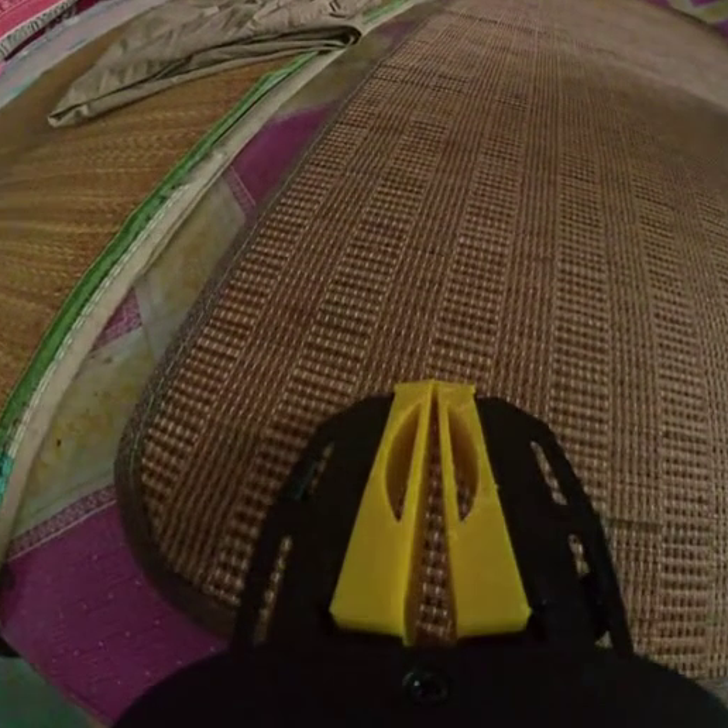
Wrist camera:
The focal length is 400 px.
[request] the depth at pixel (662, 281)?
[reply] 24.4 centimeters
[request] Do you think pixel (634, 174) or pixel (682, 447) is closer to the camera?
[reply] pixel (682, 447)
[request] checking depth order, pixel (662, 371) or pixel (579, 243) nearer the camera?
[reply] pixel (662, 371)
